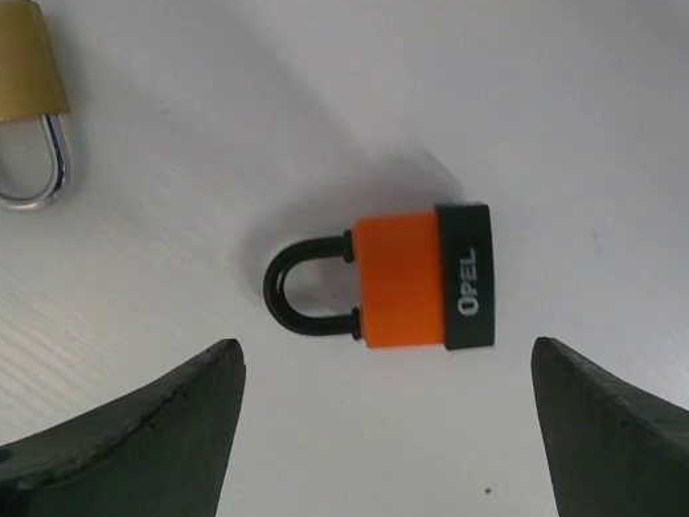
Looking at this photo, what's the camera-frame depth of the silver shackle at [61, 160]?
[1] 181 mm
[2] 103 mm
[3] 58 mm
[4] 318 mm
[1] 181 mm
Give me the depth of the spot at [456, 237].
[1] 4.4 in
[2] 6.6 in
[2] 6.6 in
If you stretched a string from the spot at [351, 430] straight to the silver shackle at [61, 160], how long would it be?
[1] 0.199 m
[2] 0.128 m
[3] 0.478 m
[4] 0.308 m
[2] 0.128 m
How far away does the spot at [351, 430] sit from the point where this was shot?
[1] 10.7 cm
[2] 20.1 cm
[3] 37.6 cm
[2] 20.1 cm
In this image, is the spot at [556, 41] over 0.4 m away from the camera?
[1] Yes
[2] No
[2] No
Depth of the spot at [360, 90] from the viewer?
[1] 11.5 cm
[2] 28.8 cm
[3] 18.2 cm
[3] 18.2 cm
